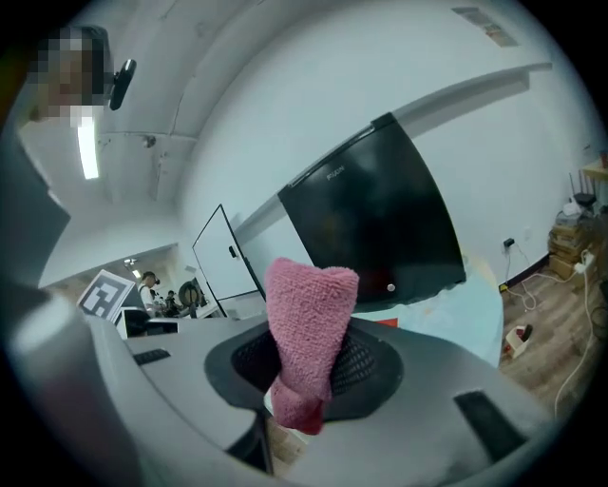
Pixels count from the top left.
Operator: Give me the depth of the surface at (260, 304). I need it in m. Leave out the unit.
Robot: 1.65
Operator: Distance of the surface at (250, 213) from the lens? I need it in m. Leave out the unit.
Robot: 1.24
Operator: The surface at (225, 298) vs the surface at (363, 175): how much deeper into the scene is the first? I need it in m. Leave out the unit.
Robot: 1.32
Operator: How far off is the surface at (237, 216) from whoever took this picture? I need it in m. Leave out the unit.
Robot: 1.34
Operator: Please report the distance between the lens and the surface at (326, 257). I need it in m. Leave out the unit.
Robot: 0.42
